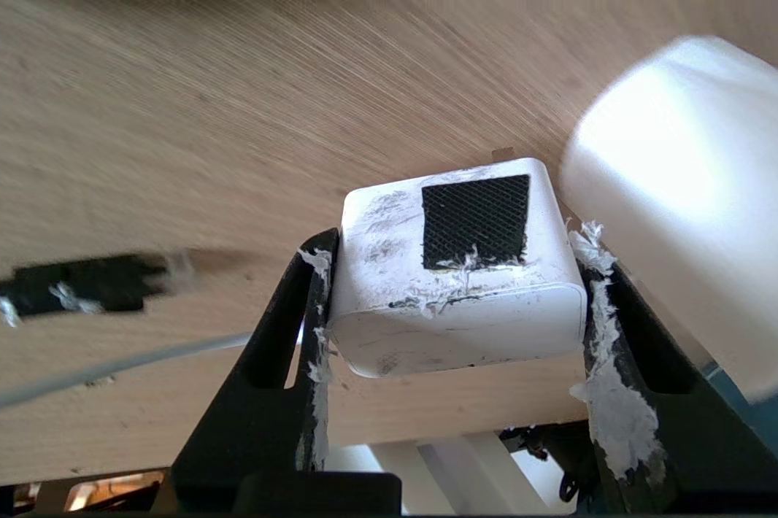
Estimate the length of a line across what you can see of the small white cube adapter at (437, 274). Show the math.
Actual span ≈ 5.7 cm
Endpoints: (332, 294), (571, 251)
Span in pixels = √((571 - 332)² + (294 - 251)²) = 243 px
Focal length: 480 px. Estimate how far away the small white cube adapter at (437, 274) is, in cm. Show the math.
Distance from the camera = focal length · actual span / span in pixels = 480 · 5.7 / 243 = 11.3 cm
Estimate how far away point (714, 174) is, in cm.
13.8
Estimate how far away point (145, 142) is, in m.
0.115
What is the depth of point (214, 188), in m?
0.132
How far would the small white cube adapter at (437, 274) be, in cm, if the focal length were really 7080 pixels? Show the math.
Distance from the camera = focal length · actual span / span in pixels = 7080 · 5.7 / 243 = 166.1 cm
